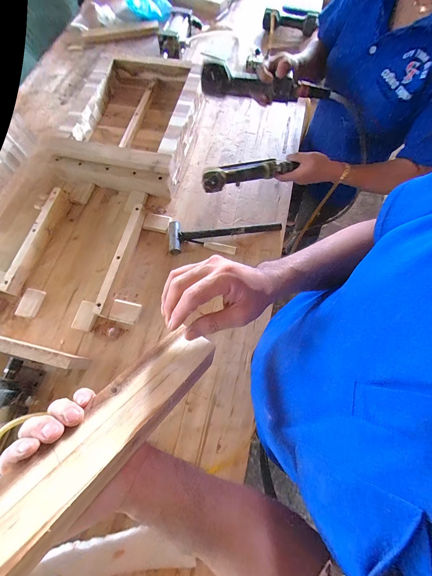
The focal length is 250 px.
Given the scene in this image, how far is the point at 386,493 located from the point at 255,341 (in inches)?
15.64

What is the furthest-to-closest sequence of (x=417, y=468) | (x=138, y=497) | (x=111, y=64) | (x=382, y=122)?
(x=111, y=64) > (x=382, y=122) > (x=138, y=497) > (x=417, y=468)

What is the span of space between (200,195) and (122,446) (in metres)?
0.64

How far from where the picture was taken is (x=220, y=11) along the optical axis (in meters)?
1.36

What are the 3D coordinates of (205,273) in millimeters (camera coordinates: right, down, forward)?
(-12, -16, 271)

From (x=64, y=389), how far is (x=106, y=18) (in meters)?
1.61

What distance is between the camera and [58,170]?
0.73 m

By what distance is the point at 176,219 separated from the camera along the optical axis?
0.69 metres

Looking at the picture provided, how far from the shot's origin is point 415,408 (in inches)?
6.10

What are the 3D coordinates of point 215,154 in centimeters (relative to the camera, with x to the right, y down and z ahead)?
(-0.3, -42.1, 77.8)

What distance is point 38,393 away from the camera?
1.788 ft

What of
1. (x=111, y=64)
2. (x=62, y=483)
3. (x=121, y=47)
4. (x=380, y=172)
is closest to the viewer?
(x=62, y=483)

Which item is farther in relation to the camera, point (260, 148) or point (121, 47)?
point (121, 47)

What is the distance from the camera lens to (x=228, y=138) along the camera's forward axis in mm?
806

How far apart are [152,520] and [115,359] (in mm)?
361

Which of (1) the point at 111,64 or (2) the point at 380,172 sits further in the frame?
(1) the point at 111,64

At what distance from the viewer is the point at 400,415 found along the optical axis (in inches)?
6.32

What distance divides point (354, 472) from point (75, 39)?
173.2cm

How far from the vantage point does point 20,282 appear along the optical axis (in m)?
0.60

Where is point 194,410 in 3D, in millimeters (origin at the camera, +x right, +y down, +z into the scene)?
(-46, 259, 522)

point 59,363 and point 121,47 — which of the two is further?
point 121,47

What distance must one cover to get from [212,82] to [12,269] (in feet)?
2.16

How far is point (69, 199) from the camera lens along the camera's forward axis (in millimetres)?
714
